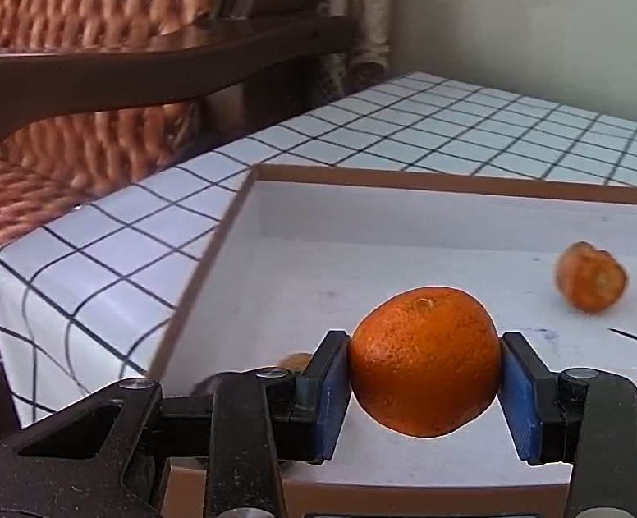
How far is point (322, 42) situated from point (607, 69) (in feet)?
1.09

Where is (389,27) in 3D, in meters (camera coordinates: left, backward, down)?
(-0.089, -0.772, -0.307)

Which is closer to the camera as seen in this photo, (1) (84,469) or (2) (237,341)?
(1) (84,469)

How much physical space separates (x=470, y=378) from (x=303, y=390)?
41 mm

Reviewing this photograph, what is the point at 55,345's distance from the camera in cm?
31.8

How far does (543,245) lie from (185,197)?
23.8cm

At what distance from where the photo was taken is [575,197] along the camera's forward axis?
13.10 inches

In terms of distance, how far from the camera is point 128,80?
0.47 metres

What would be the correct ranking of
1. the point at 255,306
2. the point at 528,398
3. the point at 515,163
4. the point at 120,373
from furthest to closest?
the point at 515,163 > the point at 255,306 > the point at 120,373 > the point at 528,398

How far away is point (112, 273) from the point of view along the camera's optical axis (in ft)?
1.10

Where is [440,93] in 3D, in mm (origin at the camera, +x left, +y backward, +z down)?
(-135, -664, -187)

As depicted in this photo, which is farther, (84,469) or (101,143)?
(101,143)

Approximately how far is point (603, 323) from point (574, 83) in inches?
18.49

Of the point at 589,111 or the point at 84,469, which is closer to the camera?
the point at 84,469

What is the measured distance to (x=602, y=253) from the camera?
0.942 ft

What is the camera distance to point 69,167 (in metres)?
0.84

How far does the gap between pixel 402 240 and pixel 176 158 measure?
408mm

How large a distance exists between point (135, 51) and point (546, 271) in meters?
0.39

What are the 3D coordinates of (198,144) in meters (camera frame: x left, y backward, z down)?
(0.138, -0.678, -0.126)

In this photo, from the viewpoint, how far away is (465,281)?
325mm

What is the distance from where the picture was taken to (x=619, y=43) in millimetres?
608

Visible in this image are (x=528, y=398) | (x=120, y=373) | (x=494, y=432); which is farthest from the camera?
(x=120, y=373)

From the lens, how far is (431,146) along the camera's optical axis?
513 mm
